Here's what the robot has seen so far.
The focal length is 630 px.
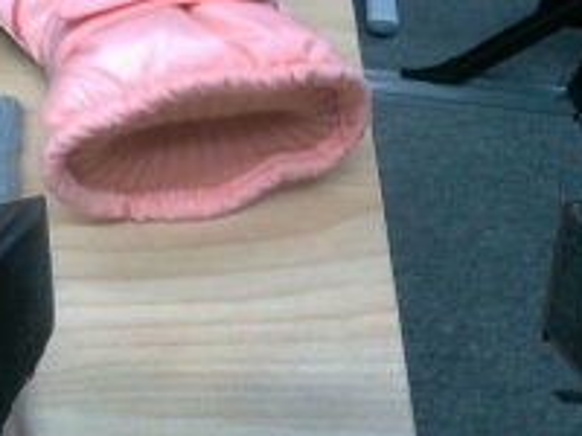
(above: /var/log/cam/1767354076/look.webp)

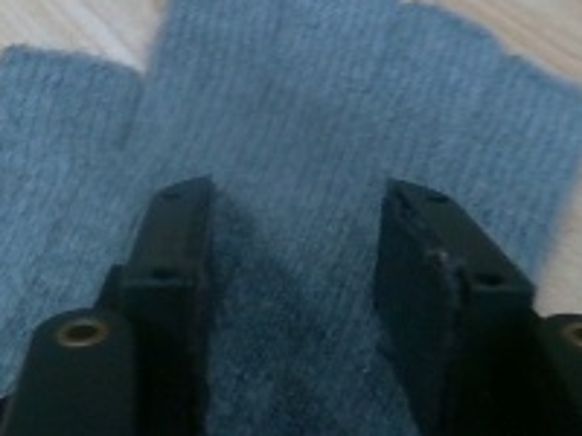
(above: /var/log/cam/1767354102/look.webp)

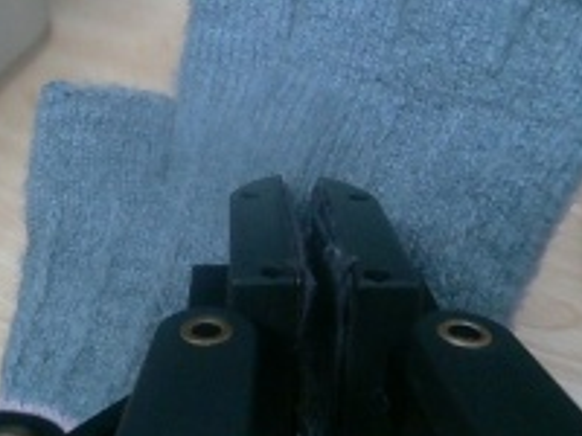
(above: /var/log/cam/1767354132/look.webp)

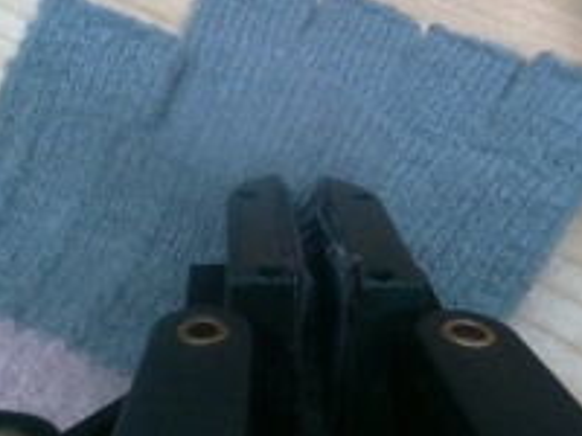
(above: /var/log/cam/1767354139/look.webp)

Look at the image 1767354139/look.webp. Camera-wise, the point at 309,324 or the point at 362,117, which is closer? the point at 309,324
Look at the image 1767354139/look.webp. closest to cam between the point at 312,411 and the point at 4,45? It's the point at 312,411.
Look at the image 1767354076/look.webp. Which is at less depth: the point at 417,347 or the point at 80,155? The point at 80,155.
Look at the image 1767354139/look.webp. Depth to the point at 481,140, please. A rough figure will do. The depth is 11 cm.
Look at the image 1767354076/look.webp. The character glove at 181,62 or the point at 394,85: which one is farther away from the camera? The point at 394,85 sits farther back.
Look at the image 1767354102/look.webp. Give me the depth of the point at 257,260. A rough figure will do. That's 10 cm.
